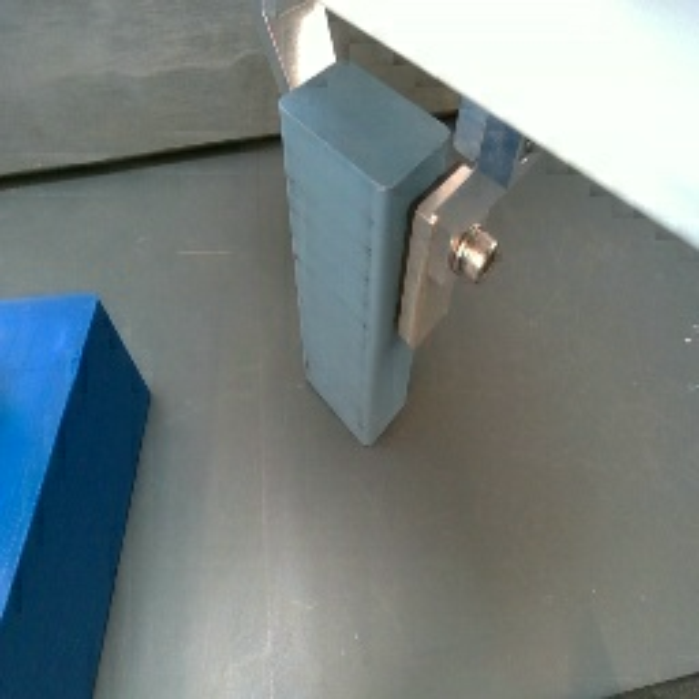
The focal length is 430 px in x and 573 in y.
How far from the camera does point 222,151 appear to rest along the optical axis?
281 millimetres

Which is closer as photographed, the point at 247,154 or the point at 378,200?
the point at 378,200

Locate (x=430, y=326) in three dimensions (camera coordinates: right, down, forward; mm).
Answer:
(31, -7, 151)

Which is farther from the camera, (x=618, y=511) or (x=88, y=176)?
(x=88, y=176)

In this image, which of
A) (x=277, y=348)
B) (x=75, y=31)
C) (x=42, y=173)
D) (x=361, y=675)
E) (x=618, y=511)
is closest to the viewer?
(x=361, y=675)

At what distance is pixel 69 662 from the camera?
13.0cm

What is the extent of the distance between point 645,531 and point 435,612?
0.08 meters

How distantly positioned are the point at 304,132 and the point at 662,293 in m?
0.20

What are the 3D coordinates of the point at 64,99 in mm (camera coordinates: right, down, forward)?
(-171, -117, 261)

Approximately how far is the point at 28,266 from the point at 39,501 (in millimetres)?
162

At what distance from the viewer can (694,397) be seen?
18.4cm

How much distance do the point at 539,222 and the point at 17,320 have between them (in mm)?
248

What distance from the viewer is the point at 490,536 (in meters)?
0.16

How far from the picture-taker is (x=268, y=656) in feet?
0.47

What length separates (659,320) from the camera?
0.669 feet

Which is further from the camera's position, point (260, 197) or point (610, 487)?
point (260, 197)

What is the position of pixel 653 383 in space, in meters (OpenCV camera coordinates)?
(0.139, 0.010, 0.188)

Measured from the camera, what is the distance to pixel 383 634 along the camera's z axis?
146 mm

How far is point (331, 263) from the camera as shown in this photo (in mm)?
143

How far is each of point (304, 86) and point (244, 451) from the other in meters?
0.11

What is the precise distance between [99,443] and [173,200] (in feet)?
0.47

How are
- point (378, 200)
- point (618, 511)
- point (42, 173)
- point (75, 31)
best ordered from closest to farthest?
point (378, 200)
point (618, 511)
point (75, 31)
point (42, 173)

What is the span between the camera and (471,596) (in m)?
0.15
